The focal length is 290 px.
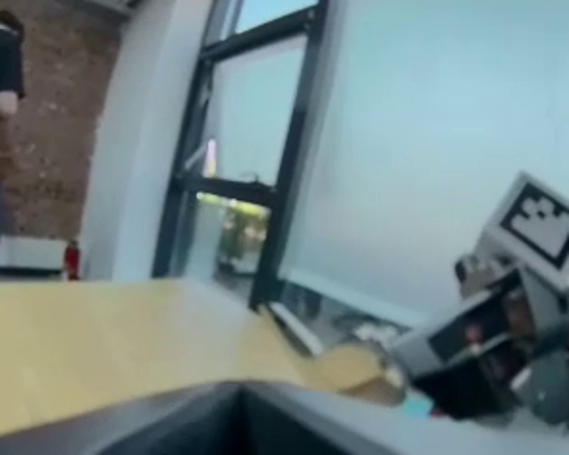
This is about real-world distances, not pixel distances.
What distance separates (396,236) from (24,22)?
3093 millimetres

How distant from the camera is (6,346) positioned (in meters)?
0.30

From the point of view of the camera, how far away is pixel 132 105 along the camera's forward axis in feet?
5.58

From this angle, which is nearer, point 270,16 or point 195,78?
point 270,16

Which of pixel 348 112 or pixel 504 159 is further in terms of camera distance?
pixel 348 112

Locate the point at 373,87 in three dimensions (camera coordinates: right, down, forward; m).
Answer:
(0.349, -0.533, 1.057)

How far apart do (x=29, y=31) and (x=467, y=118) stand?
3.06 m

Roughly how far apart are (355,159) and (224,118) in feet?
3.07

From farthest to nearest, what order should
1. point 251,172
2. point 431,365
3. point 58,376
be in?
point 251,172 > point 58,376 > point 431,365

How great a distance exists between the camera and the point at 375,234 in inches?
40.42

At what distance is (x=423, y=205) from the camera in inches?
36.56

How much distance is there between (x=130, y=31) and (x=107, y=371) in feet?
9.38

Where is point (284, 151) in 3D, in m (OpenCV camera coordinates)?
(0.004, -0.308, 1.158)

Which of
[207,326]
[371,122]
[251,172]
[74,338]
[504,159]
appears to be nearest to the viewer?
[74,338]

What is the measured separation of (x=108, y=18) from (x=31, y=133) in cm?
131.7

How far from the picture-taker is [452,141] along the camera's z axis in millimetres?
880

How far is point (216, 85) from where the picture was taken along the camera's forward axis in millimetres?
1748

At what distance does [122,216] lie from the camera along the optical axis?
1.56 meters

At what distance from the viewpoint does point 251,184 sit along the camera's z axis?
131.9 cm

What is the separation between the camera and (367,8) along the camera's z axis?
1071 mm

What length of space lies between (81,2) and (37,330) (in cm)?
300.3

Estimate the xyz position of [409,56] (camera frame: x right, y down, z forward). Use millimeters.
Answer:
(474, -622, 967)
